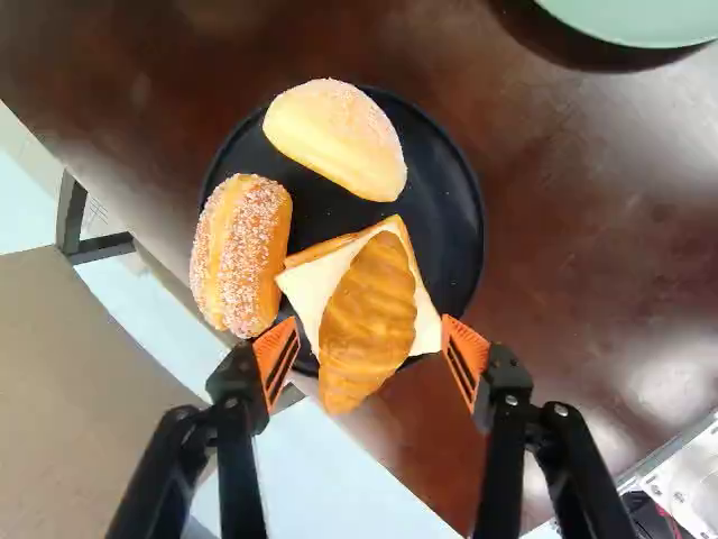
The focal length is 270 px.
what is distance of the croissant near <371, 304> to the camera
17.2 centimeters.

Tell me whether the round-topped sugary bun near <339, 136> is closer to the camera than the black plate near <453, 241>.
Yep.

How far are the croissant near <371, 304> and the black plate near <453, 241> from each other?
10.2 centimeters.

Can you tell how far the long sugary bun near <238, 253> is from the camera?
19.5 centimeters.

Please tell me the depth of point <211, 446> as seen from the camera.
10.9 centimeters.

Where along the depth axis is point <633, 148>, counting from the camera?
20.6 centimeters.

